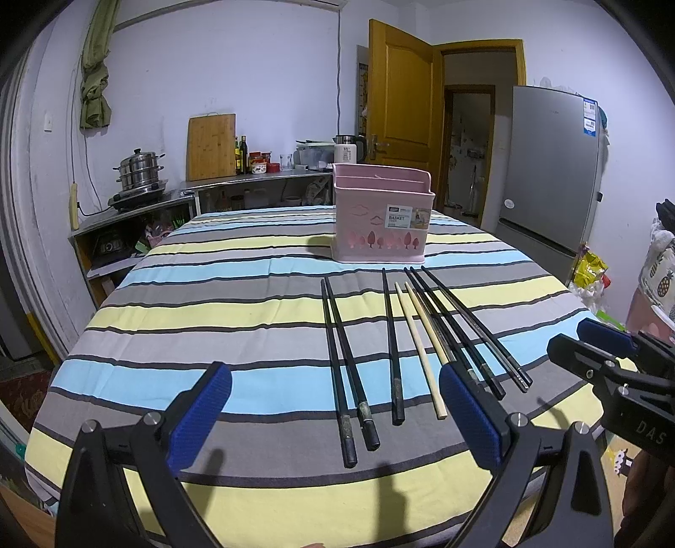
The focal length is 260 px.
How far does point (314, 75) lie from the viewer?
142.1cm

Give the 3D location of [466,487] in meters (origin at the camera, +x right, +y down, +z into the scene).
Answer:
(0.083, 0.124, 0.111)

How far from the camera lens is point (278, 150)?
159.8 cm

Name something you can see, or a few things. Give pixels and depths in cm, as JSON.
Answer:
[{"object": "steel steamer pot", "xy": [139, 169], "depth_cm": 95.1}, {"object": "pink utensil basket", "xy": [382, 219], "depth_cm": 35.1}, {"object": "single black chopstick", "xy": [392, 346], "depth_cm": 23.1}, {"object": "striped tablecloth", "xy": [211, 295], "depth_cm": 29.2}]

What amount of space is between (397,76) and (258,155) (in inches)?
45.99

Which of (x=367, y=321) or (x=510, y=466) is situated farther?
(x=367, y=321)

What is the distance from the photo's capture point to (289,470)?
0.129 meters

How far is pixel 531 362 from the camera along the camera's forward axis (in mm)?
199

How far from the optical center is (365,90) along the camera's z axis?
152.6 cm

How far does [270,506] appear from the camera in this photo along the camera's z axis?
106 millimetres

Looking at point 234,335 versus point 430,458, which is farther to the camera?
point 234,335

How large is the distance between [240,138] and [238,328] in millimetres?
1648

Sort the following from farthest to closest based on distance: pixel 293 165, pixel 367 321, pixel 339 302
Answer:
pixel 293 165 → pixel 339 302 → pixel 367 321

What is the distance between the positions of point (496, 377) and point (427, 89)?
2.249 meters

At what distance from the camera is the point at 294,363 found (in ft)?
0.690

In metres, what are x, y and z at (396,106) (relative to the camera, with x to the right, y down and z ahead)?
(0.451, -1.323, 1.500)

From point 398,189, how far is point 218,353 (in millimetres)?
332

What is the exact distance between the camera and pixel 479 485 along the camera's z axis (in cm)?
11.0
